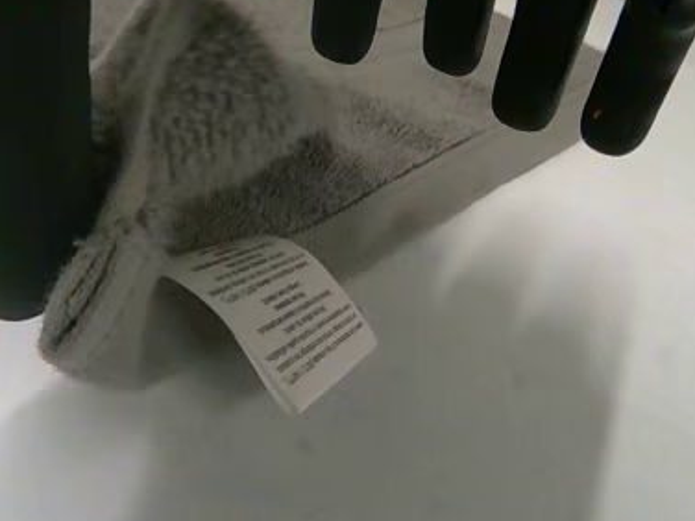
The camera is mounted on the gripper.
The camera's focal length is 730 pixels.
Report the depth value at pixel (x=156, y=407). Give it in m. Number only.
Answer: 0.135
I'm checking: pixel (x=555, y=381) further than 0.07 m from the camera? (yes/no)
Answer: Yes.
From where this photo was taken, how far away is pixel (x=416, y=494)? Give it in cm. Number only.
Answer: 13.4
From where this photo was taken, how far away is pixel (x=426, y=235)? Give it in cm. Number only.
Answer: 20.8
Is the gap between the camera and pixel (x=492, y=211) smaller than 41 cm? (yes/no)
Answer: Yes.
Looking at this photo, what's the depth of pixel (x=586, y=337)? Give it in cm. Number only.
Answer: 18.8
